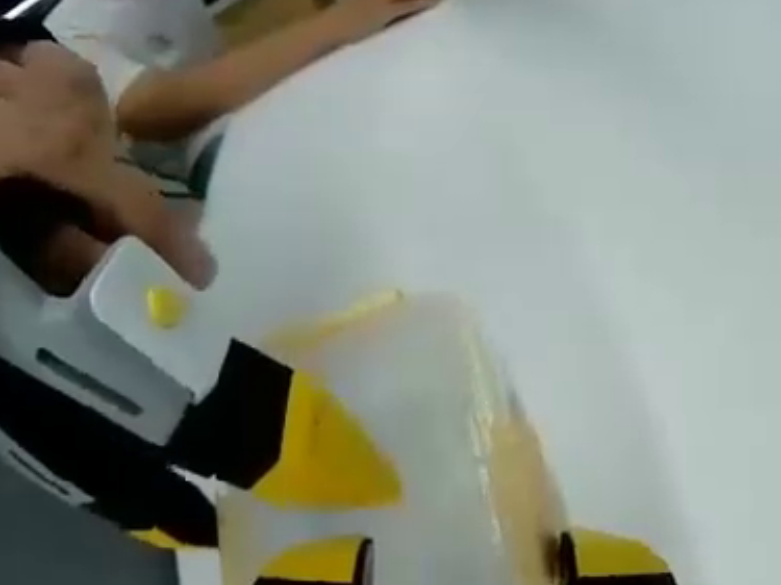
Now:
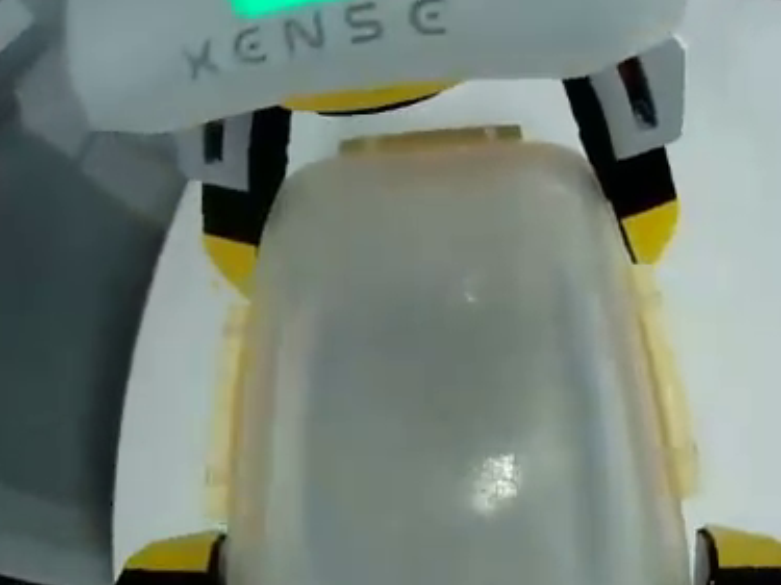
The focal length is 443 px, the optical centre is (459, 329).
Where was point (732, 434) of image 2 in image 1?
[656, 495]
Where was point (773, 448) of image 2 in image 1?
[709, 499]
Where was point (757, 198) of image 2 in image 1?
[678, 214]
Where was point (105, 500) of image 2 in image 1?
out of view
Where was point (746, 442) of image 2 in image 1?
[675, 500]
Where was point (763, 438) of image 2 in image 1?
[695, 491]
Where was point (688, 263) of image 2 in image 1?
[597, 324]
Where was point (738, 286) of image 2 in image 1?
[657, 332]
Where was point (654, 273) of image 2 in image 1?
[561, 348]
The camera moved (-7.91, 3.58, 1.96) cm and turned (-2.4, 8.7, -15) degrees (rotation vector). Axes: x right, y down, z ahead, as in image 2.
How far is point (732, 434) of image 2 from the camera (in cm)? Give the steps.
Same point in image 1: (656, 495)
Lens distortion: too large to triangulate
Depth ≈ 16.1 cm
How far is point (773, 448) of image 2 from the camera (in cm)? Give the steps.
Same point in image 1: (709, 499)
Lens distortion: too large to triangulate
Depth ≈ 15.6 cm
